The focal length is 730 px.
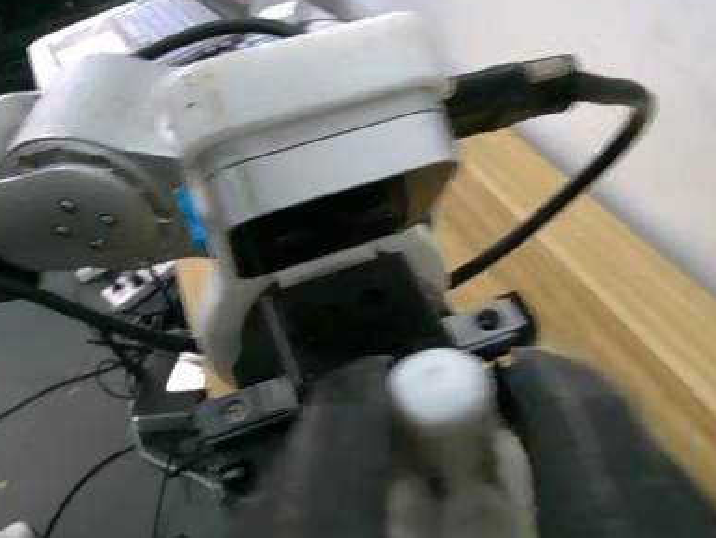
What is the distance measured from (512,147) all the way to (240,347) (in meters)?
0.418

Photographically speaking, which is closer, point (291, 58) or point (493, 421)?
point (493, 421)

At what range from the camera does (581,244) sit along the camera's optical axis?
0.455m

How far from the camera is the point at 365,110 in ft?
0.425

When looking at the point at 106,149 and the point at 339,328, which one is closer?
the point at 339,328

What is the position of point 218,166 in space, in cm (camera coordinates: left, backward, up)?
(2.4, -13.0, 1.8)

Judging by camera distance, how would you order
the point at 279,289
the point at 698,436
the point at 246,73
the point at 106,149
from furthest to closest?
the point at 698,436, the point at 106,149, the point at 279,289, the point at 246,73

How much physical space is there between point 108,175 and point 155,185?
0.014 meters

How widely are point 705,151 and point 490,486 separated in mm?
358

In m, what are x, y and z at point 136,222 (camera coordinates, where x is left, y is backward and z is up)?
(0.070, -0.234, 0.014)

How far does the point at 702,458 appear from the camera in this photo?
0.323 m

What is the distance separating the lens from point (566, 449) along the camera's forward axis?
7.4cm

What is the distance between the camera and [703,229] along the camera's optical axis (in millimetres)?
427

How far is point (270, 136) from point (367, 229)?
0.033 metres

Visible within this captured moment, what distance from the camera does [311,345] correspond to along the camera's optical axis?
15.0 cm

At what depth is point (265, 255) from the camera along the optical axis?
14.8cm

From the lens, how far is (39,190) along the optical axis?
229 mm

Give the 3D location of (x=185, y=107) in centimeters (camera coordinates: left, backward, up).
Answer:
(3.0, -12.8, 2.8)

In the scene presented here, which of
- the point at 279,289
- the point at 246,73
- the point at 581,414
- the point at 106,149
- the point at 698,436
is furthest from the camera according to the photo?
the point at 698,436

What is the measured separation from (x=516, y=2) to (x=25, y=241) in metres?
0.415

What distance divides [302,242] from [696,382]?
283 mm

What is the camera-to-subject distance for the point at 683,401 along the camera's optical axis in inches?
13.73

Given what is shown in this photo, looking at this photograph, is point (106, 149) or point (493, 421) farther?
point (106, 149)
